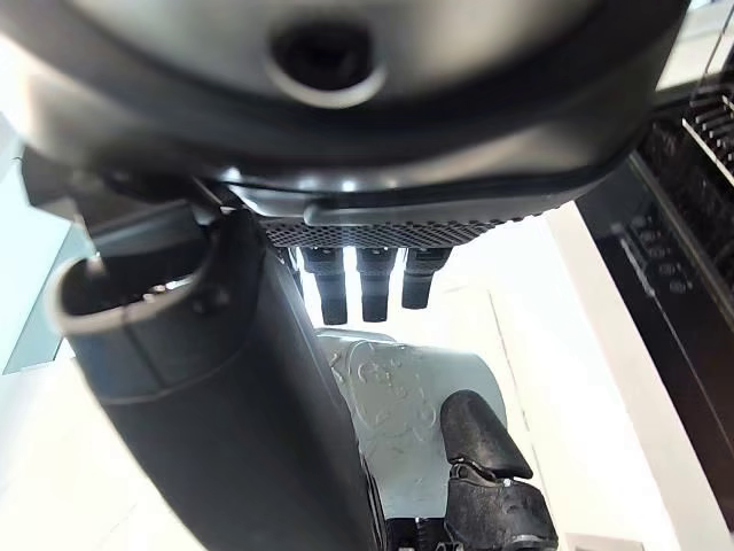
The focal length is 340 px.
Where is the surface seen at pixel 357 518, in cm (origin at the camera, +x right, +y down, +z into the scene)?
(-0.2, 5.7, 8.6)

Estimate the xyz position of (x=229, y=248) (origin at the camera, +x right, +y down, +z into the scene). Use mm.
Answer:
(-23, -6, 58)

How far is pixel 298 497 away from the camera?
0.235 feet

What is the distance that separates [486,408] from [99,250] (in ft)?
0.456

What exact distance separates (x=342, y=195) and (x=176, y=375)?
39 millimetres

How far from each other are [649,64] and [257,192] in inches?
2.51

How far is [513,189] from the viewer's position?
0.064 meters

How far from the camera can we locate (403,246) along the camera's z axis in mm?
97

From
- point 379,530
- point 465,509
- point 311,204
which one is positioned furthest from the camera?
point 465,509

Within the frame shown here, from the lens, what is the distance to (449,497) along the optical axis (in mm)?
132

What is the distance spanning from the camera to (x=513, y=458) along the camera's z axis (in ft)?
0.410

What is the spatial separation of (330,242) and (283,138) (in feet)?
0.130

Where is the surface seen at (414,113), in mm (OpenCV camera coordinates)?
(7, -25, 50)

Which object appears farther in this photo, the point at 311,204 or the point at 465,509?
the point at 465,509

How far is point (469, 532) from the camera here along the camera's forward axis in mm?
121

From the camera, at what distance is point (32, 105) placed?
0.043 metres

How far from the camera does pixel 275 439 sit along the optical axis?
64 mm

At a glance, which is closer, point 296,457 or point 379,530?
point 296,457

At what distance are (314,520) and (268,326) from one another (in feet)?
0.154

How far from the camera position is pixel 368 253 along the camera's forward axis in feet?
0.415

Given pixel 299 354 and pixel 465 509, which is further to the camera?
pixel 465 509

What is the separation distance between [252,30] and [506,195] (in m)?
0.048

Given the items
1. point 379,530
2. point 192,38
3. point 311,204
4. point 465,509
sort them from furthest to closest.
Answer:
point 465,509, point 379,530, point 311,204, point 192,38
